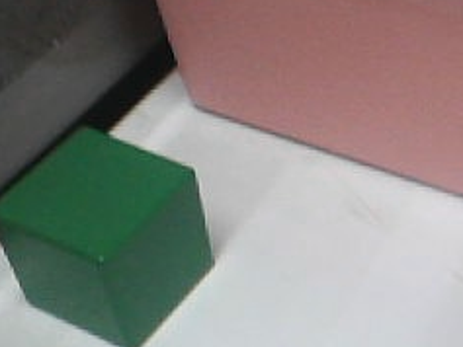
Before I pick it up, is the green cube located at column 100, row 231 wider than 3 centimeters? yes
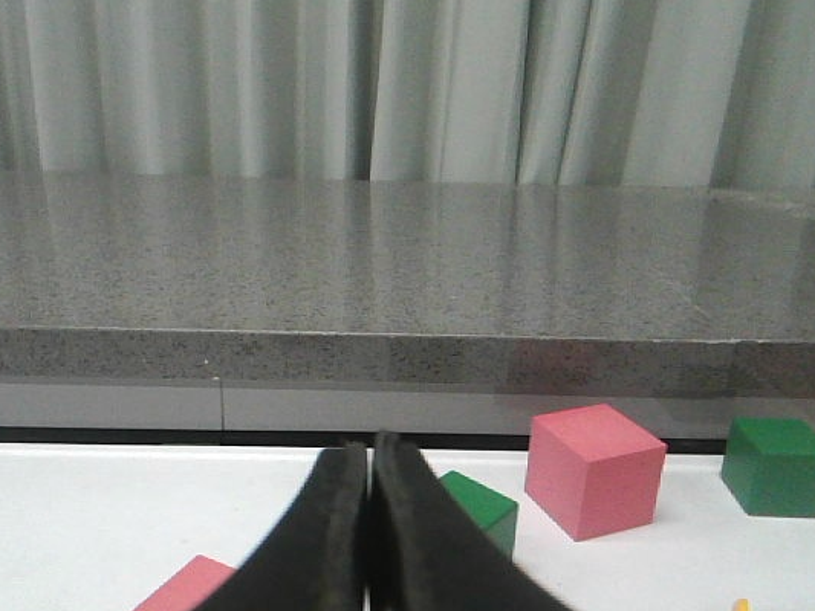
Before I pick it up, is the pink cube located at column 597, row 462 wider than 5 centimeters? yes
